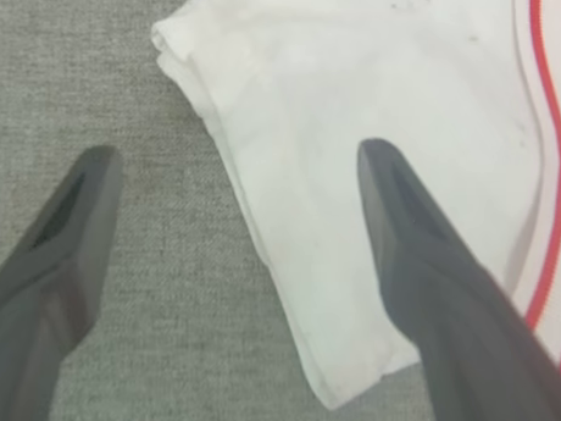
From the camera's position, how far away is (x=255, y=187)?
0.540ft

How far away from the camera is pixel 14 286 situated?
0.075 metres

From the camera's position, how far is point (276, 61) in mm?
159

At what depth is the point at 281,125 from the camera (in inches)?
6.37

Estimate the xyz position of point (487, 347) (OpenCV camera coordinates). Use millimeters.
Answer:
(23, 15, 71)

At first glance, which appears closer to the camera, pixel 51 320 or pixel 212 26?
pixel 51 320

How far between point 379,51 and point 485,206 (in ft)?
0.172

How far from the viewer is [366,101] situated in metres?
0.161

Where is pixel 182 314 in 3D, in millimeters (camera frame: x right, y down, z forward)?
(-27, 27, 164)

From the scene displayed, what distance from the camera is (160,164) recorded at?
16.3cm

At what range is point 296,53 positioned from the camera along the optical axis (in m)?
0.160

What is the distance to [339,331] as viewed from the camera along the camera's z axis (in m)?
0.169

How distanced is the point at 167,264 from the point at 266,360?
3.7 cm

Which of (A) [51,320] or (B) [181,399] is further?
(B) [181,399]

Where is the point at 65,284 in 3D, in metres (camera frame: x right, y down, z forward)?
(-0.028, 0.010, 0.079)

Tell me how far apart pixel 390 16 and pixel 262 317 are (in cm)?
9.4

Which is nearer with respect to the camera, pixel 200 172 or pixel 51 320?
pixel 51 320

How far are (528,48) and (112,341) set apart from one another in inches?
5.82

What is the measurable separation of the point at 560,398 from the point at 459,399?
0.034 feet

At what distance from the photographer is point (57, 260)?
0.079 metres

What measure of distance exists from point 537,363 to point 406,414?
11.5cm
